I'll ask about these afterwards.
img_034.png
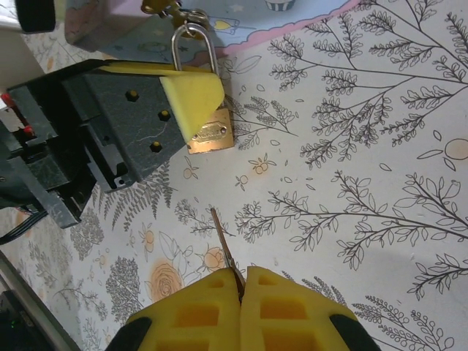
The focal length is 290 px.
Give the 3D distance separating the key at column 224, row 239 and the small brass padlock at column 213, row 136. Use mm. 66 millimetres
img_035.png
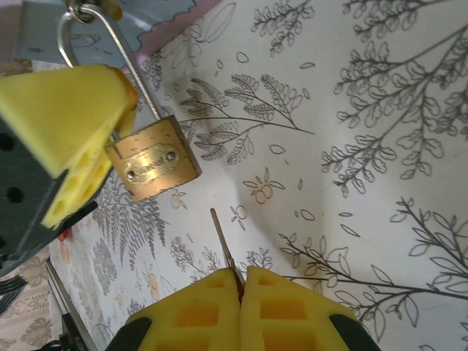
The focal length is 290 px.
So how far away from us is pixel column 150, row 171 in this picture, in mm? 110 millimetres
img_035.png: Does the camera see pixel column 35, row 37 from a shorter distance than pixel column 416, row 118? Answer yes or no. no
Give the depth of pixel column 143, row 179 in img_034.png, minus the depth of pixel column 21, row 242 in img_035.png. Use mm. 59 millimetres
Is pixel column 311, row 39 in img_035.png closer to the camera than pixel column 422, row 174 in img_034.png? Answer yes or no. yes
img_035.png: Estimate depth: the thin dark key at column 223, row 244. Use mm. 120 millimetres
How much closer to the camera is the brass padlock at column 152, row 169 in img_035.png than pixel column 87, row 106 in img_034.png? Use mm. 23 millimetres
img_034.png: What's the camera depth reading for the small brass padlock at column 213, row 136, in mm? 180 millimetres
